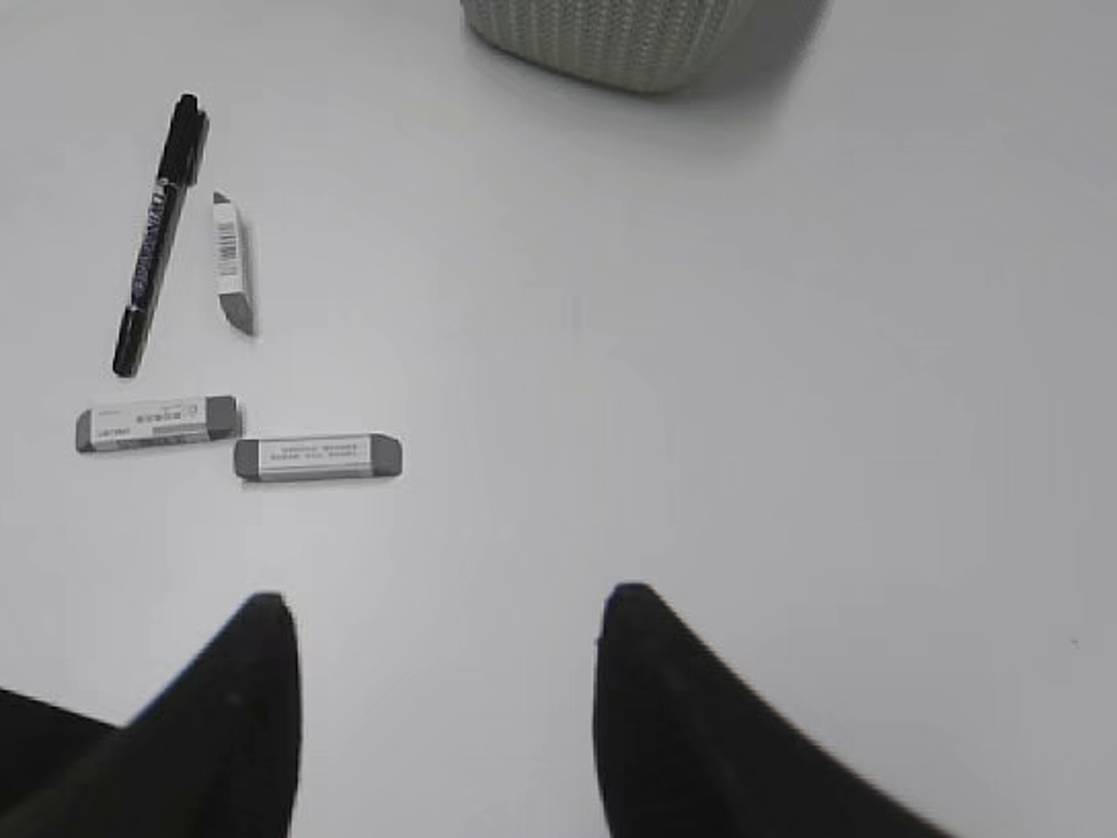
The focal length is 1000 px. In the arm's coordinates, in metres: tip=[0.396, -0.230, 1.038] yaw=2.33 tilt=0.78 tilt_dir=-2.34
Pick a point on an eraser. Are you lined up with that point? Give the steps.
Eraser: pixel (329, 456)
Spot straight below the gripper: (473, 775)
Error right in the picture: about -0.053 m
Error up in the picture: about 0.118 m
Picture right, in the arm's axes = (cos(yaw), sin(yaw)) = (cos(2.33), sin(2.33)) = (-0.688, 0.725)
Picture up, in the arm's axes = (-sin(yaw), cos(yaw)) = (-0.725, -0.688)
Move = error right * picture right + error up * picture up = -0.053 * (-0.688, 0.725) + 0.118 * (-0.725, -0.688) = (-0.049, -0.120) m
Goal = tip + move = (0.396, -0.230) + (-0.049, -0.120) = (0.347, -0.350) m
Length of the move = sqrt((-0.049)^2 + (-0.120)^2) = 0.130 m
Lined up (within 0.02 m)? 0.130 >= 0.02, so no
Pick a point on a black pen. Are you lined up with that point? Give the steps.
Black pen: pixel (179, 159)
Spot straight below the gripper: (473, 775)
Error right in the picture: about -0.124 m
Error up in the picture: about 0.260 m
Picture right, in the arm's axes = (cos(yaw), sin(yaw)) = (cos(2.33), sin(2.33)) = (-0.688, 0.725)
Picture up, in the arm's axes = (-sin(yaw), cos(yaw)) = (-0.725, -0.688)
Move = error right * picture right + error up * picture up = -0.124 * (-0.688, 0.725) + 0.260 * (-0.725, -0.688) = (-0.103, -0.269) m
Goal = tip + move = (0.396, -0.230) + (-0.103, -0.269) = (0.293, -0.499) m
Length of the move = sqrt((-0.103)^2 + (-0.269)^2) = 0.288 m
Lined up (within 0.02 m)? 0.288 >= 0.02, so no
